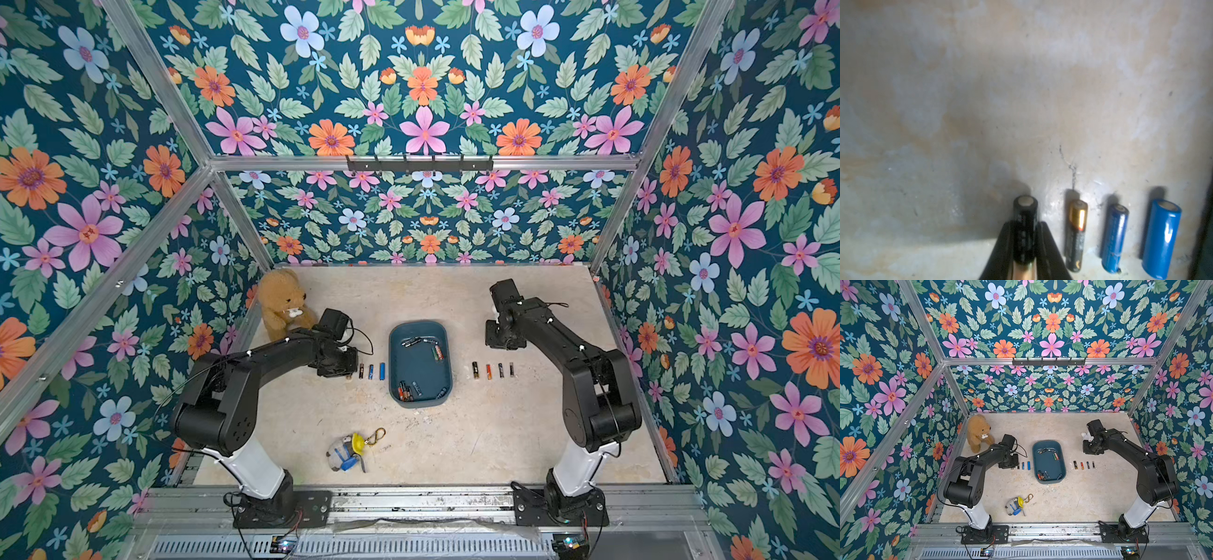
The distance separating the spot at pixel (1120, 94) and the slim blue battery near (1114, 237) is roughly 8.1 centimeters.
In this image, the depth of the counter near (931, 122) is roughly 8.0 centimeters.
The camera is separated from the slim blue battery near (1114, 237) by 9.6 centimeters.
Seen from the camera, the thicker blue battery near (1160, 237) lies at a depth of 9.6 centimeters.
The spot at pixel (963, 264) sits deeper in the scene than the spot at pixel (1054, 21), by 2.3 centimeters.
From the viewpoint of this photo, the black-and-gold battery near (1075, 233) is 9.1 centimeters away.
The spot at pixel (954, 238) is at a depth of 9.4 centimeters.
